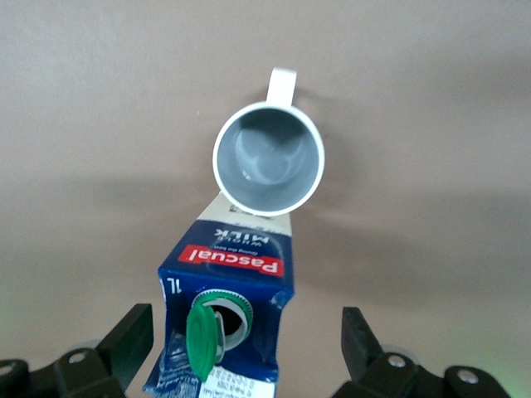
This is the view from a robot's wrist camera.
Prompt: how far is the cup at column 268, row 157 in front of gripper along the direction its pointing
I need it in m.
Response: around 0.172 m

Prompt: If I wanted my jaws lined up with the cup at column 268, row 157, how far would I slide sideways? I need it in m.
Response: right 0.010 m

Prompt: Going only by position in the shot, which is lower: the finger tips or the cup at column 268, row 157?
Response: the finger tips

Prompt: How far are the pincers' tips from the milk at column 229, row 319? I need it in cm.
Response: around 1.4 cm

